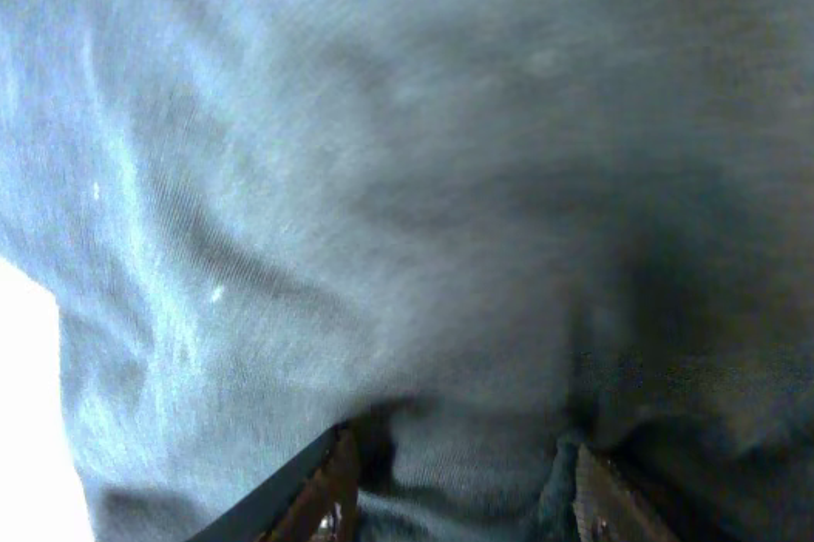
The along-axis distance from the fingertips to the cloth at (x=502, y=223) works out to six millimetres.
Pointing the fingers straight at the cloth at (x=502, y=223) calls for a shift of six millimetres to the right and forty-five millimetres up.
